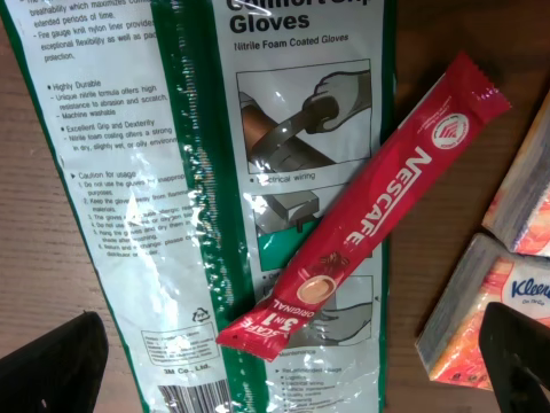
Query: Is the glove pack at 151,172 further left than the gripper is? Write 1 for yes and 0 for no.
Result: 1
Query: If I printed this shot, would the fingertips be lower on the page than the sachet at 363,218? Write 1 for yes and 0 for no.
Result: 1
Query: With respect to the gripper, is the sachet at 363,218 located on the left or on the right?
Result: right
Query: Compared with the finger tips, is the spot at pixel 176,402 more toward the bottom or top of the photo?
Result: bottom
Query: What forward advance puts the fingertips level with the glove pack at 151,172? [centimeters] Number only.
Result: 6
